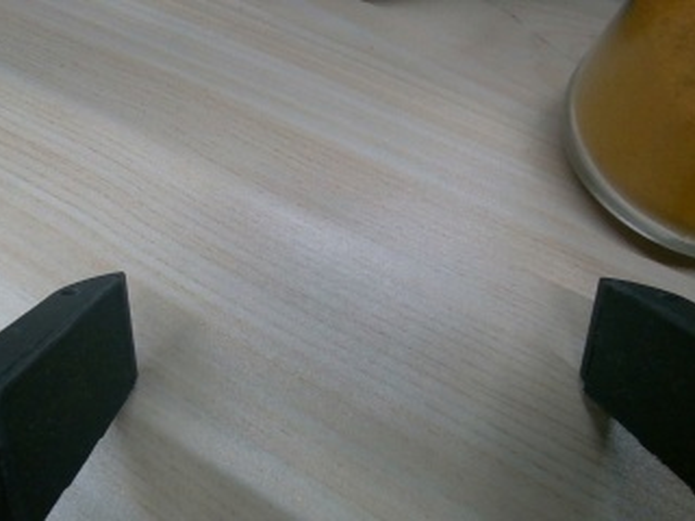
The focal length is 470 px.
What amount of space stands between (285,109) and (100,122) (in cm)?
4.6

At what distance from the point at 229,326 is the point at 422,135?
0.066m

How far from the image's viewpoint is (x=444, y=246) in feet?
0.337

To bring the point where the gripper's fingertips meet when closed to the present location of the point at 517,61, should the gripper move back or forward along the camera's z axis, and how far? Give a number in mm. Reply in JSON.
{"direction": "forward", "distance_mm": 20}

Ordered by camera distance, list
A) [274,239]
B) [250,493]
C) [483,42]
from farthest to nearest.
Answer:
1. [483,42]
2. [274,239]
3. [250,493]

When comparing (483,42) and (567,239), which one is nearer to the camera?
(567,239)

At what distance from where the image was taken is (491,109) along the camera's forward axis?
12.3 cm

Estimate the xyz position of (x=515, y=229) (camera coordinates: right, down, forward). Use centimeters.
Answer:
(3.7, -0.7, 10.6)

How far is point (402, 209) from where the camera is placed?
10.7cm

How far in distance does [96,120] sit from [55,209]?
2.7 cm

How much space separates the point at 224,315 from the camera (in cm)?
9.2

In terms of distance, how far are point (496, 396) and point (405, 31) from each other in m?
0.103

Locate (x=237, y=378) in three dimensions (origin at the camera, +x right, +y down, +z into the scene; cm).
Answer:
(-2.0, 2.2, 8.6)

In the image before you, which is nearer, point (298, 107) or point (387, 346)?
point (387, 346)

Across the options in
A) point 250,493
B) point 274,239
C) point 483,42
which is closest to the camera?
point 250,493

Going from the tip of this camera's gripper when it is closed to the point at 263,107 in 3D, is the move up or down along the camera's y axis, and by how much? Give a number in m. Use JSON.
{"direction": "up", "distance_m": 0.048}

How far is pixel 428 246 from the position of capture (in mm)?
103

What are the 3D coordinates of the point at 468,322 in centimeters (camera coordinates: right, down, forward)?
(2.4, 1.2, 9.5)

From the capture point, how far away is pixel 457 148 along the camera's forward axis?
116 millimetres

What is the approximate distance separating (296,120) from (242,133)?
1.4 cm

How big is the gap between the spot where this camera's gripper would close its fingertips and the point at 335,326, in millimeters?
21

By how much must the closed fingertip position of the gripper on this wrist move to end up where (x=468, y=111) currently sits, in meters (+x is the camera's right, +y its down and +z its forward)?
(0.030, -0.046, 0.010)

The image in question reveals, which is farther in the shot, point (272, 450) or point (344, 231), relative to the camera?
point (344, 231)

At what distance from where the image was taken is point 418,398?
8.7 centimetres

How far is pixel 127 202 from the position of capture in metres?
0.102

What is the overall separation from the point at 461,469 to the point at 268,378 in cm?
3.7

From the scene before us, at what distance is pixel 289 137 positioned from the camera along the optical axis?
114 mm
